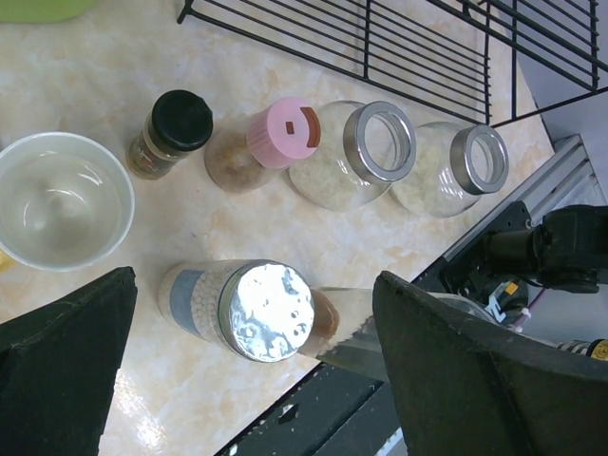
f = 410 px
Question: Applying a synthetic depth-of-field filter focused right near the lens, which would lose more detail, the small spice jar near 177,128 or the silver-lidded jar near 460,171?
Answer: the silver-lidded jar

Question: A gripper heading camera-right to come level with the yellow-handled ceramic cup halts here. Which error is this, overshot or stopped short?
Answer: overshot

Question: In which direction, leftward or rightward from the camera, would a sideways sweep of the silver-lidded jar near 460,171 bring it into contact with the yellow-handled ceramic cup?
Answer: leftward

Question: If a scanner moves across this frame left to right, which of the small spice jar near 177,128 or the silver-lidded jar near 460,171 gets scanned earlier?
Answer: the small spice jar

